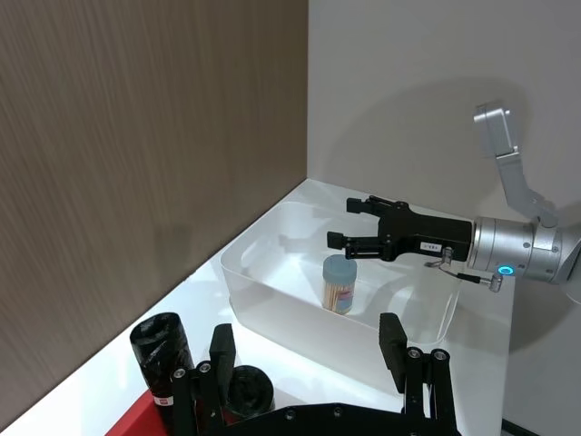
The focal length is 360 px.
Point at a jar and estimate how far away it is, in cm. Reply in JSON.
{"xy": [340, 284], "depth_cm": 50.7}
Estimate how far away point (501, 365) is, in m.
0.48
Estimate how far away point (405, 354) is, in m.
0.16
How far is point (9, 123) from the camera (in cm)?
34.2
